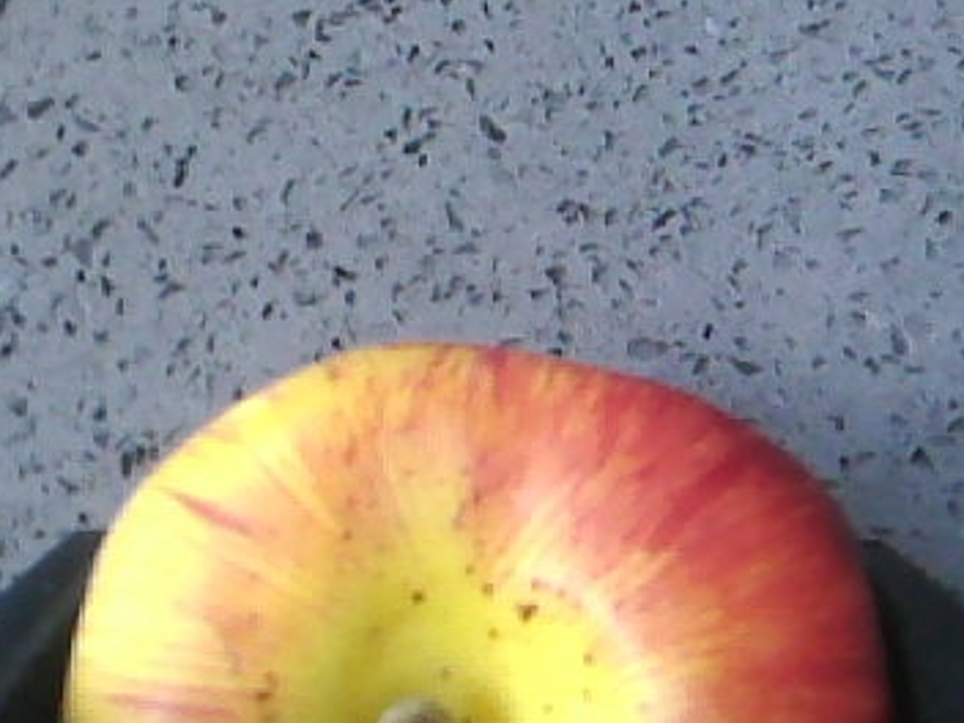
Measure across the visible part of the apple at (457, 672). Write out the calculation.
True size ≈ 6.0 cm
Opposite edges: (69, 672), (883, 672)
Size in the image = 883 - 69 = 814 px
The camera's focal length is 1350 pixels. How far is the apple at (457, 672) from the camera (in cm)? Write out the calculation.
Depth = focal length × true size / size in the image = 1350 × 6.0 / 814 = 10.0 cm
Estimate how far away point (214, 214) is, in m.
0.17
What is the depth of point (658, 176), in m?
0.17
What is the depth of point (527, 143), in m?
0.17
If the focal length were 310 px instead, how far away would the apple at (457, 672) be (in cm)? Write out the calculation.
Depth = focal length × true size / size in the image = 310 × 6.0 / 814 = 2.3 cm
